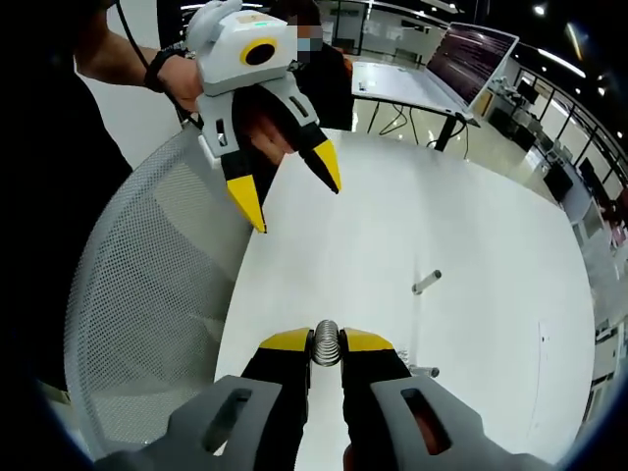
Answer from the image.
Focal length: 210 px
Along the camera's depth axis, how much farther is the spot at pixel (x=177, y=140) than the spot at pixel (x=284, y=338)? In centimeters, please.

8.8 cm

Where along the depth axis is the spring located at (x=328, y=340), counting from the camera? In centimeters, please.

10.4 cm

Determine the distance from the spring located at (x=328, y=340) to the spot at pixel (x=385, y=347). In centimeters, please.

3.4 cm

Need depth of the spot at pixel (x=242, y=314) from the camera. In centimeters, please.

23.5 cm

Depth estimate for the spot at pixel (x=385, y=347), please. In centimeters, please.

8.2 cm

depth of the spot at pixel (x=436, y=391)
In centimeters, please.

4.5 cm

